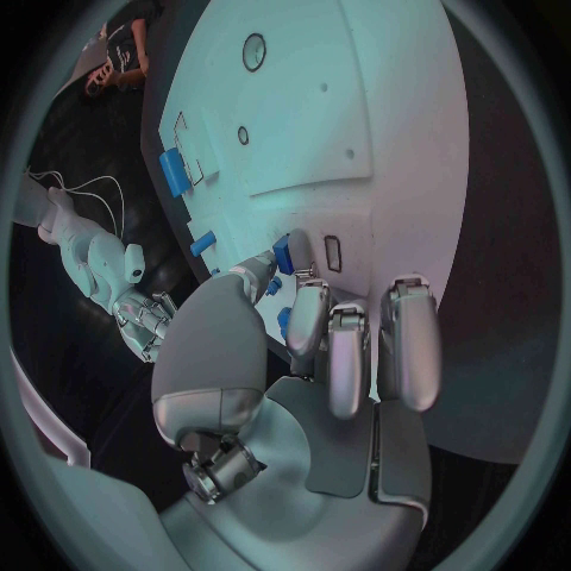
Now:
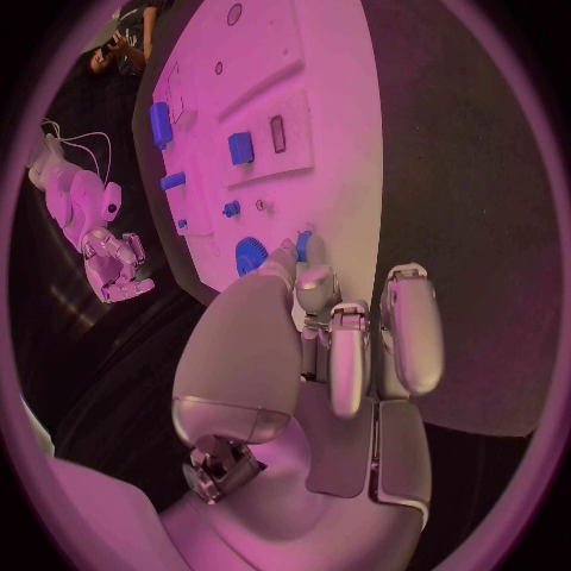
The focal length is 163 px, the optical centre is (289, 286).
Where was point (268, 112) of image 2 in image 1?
[321, 226]
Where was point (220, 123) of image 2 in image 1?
[253, 200]
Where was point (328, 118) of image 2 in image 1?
[394, 255]
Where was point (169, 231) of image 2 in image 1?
[198, 260]
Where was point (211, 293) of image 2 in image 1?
hidden
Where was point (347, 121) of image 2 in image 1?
[414, 266]
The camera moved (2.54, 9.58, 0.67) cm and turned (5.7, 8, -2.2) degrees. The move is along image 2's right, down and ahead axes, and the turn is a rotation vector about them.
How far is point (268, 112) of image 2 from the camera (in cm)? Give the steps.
Match in image 1: (321, 226)
Lens distortion: too large to triangulate
Estimated depth: about 10.8 cm
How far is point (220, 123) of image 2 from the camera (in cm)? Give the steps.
Match in image 1: (253, 200)
Lens distortion: too large to triangulate
Estimated depth: about 14.0 cm
